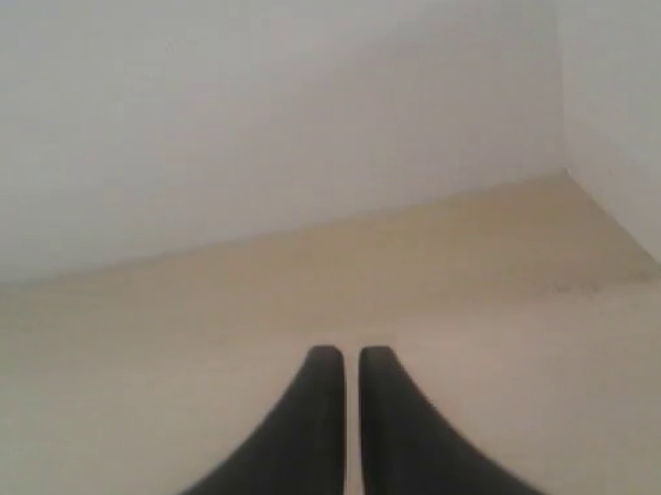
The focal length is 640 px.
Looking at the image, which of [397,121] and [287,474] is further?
[397,121]

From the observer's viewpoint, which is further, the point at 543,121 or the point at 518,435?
the point at 543,121

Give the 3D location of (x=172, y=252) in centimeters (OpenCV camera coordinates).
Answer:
(-15.2, 0.5, 63.1)

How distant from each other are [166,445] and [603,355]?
265mm

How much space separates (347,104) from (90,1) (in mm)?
221

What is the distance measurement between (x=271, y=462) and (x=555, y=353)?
1.126 ft

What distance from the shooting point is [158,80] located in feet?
1.814

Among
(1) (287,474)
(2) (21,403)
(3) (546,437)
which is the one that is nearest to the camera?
(1) (287,474)

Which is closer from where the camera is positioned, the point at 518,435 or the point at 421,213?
the point at 518,435

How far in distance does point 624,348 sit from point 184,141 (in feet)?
1.289

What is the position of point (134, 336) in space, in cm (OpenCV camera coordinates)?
(-15.6, 7.1, 52.5)

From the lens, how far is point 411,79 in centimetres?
54.8

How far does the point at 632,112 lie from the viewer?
1.432ft

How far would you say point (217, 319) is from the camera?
517 mm

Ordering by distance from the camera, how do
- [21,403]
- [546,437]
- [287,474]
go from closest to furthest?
1. [287,474]
2. [546,437]
3. [21,403]

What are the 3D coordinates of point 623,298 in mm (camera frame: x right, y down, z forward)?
(191, 33, 418)

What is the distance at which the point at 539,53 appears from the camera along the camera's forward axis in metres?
0.536

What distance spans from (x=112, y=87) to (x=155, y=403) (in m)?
0.277

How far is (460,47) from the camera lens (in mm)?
535

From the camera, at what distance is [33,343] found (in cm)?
55.8

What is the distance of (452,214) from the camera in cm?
58.8

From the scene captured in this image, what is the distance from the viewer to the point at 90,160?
58.8 cm

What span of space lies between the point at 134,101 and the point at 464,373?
0.363m
